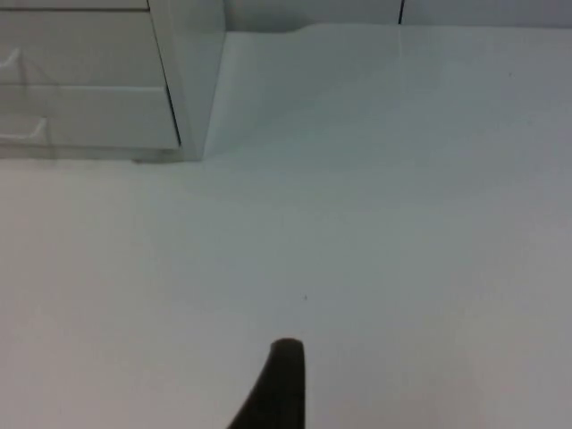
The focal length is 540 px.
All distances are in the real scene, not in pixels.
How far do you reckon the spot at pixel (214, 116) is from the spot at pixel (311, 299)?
0.268m
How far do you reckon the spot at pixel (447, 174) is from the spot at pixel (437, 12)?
0.278m
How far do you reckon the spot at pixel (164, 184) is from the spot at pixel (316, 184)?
0.155m
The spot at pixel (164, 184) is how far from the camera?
0.555m
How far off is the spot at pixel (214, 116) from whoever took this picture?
0.622m
